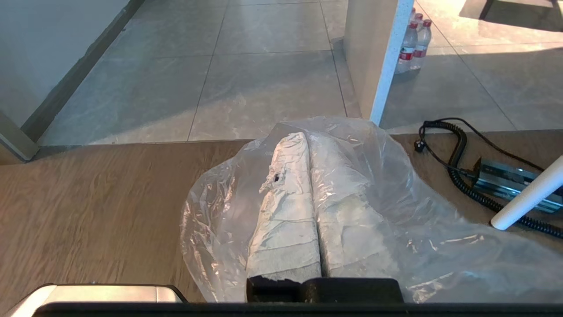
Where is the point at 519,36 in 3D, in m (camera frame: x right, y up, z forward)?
(1.243, 0.643, 1.452)

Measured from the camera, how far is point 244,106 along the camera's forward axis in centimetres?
116.3

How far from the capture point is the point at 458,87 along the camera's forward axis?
1.200 m

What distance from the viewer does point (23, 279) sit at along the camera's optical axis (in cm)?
74.1

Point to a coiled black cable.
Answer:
(458, 176)

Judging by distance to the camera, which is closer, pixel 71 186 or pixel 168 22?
pixel 71 186

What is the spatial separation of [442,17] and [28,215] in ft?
6.978

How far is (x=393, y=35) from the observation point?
77.0 cm

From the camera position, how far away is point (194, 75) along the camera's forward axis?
1320mm

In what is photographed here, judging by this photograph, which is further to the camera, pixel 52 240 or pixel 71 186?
pixel 71 186

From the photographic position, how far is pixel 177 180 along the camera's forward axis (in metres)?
0.932

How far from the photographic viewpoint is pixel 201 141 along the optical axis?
104.5 centimetres

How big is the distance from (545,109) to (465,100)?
0.960 feet

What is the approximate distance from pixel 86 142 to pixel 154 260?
59.5 cm

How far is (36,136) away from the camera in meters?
1.077

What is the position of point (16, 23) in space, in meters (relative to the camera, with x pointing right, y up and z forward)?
(-0.970, 0.500, 1.027)

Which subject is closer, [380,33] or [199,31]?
[380,33]

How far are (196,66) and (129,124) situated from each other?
1.482 feet
